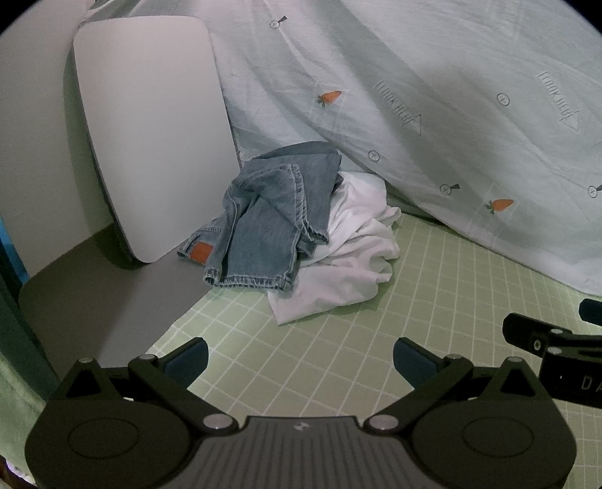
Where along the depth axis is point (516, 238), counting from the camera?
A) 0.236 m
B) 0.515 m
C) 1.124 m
B)
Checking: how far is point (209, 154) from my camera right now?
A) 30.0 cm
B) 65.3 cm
B)
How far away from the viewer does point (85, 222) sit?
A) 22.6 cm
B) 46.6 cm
B)
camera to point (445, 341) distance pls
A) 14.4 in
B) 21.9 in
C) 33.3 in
A)
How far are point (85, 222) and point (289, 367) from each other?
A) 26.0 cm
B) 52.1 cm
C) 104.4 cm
B)
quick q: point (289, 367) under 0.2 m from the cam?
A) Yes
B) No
B)
